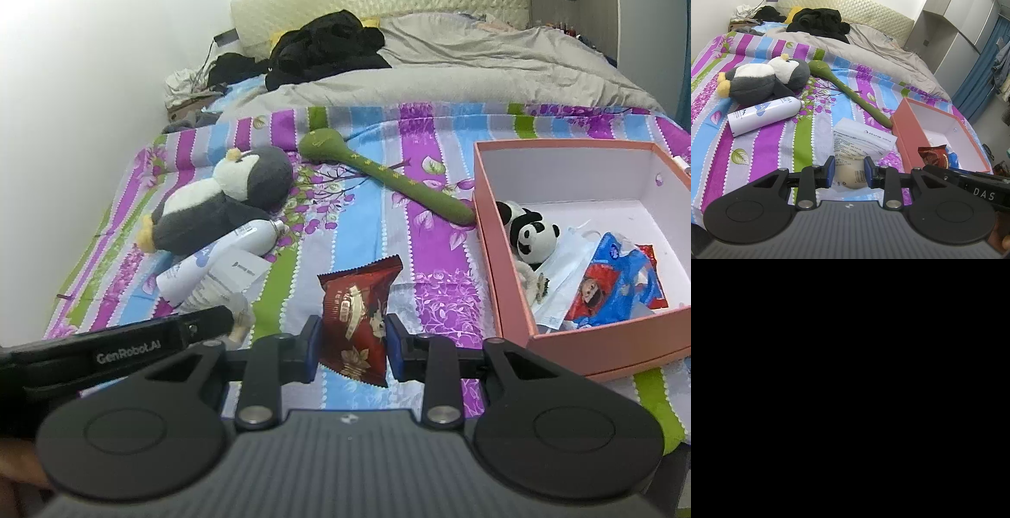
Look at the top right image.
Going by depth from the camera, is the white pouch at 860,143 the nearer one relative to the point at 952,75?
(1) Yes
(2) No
(1) Yes
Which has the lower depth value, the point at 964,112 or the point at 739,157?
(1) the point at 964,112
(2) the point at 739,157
(2) the point at 739,157
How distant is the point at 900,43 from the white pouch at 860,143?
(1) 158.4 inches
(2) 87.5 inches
(2) 87.5 inches
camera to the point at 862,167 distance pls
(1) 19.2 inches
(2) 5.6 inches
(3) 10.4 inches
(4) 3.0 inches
(2) 5.6 inches
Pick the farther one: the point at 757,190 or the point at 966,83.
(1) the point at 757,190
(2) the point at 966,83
(2) the point at 966,83
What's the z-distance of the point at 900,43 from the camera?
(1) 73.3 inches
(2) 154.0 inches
(1) 73.3 inches
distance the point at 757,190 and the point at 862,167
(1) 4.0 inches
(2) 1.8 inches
(1) 4.0 inches
